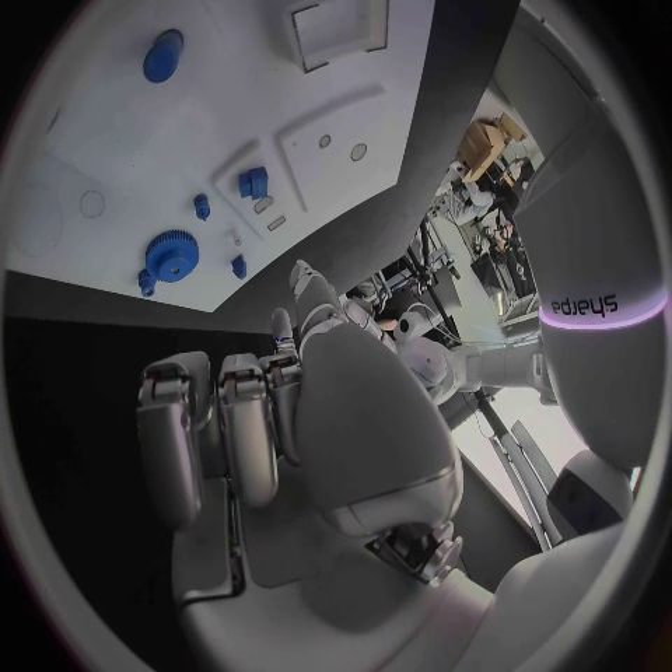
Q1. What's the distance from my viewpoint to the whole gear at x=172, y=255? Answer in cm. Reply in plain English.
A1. It's 14.6 cm away.

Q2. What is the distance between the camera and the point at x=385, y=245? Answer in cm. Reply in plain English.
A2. The point at x=385, y=245 sits about 54.3 cm away.

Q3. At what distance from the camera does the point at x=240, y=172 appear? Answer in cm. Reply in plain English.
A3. That's 13.6 cm.

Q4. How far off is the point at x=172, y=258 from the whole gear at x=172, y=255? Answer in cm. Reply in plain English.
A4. Somewhere around 0.3 cm.

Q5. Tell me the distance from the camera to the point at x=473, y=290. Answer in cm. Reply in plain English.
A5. It's 298.6 cm away.

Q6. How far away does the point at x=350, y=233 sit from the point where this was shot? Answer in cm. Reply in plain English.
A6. It's roughly 37.7 cm from the lens.

